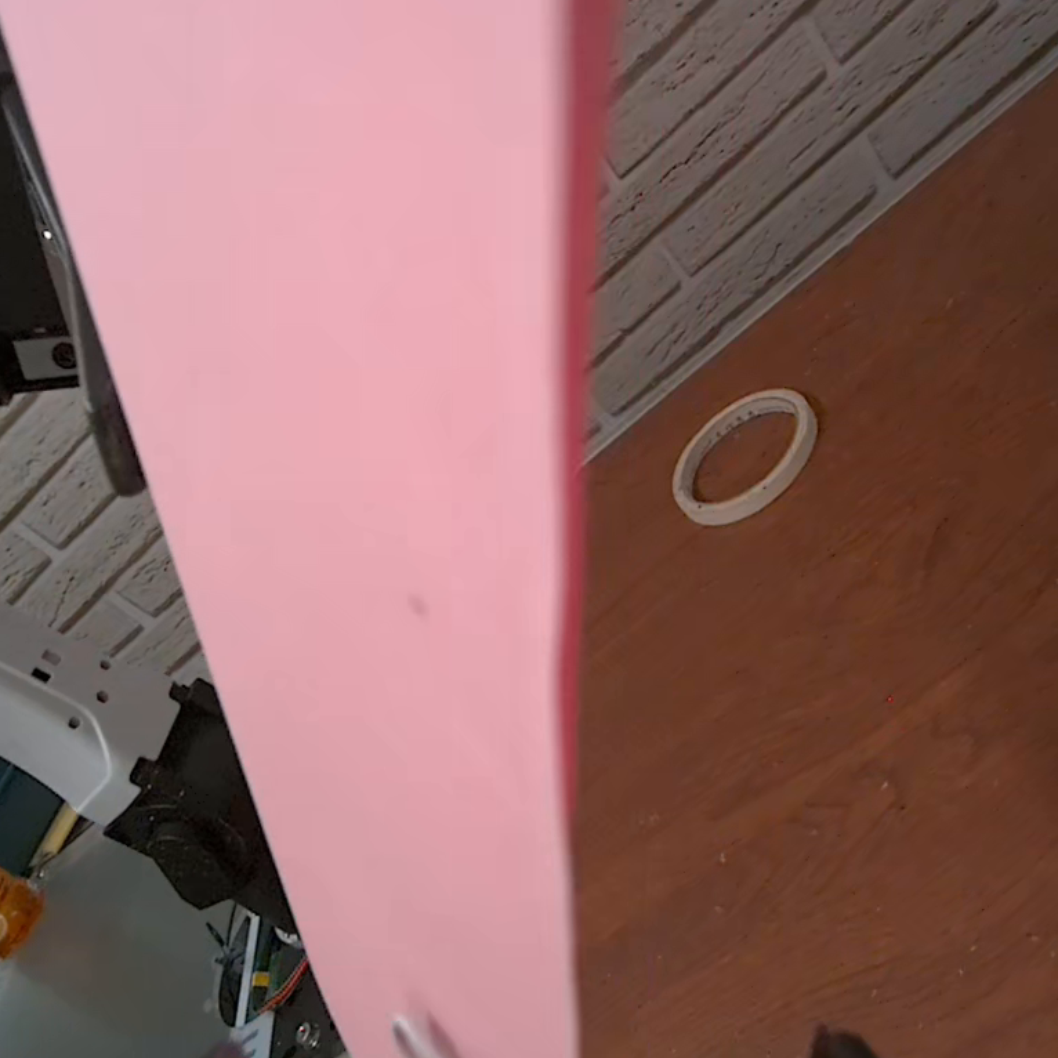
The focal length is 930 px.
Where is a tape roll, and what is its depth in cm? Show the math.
Position in the image: (764, 402)
Edges: (681, 510), (809, 404)
Size in pixels = √((809 - 681)² + (510 - 404)²) = 166 px
Real size ≈ 9.2 cm
Depth = focal length × real size / size in pixels = 930 × 9.2 / 166 = 51.5 cm
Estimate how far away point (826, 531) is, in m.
0.466
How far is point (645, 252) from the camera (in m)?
0.691
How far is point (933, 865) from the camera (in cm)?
32.9
